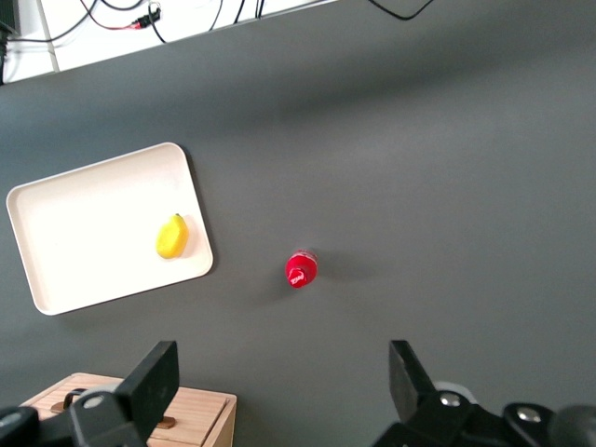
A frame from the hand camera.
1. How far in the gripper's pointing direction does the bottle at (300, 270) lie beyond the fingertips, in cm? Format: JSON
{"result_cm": 37.1}
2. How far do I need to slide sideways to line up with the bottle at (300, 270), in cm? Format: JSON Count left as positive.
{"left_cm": -0.5}
